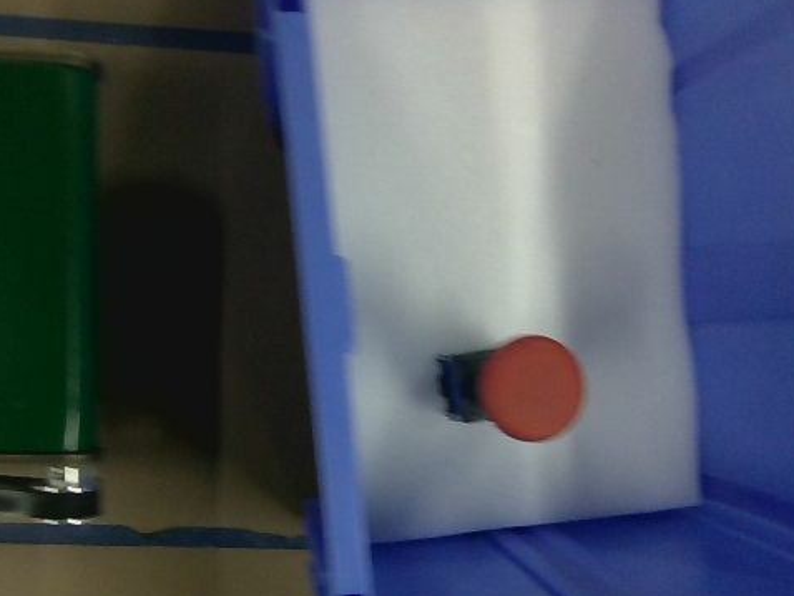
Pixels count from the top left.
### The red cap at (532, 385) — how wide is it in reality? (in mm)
41 mm

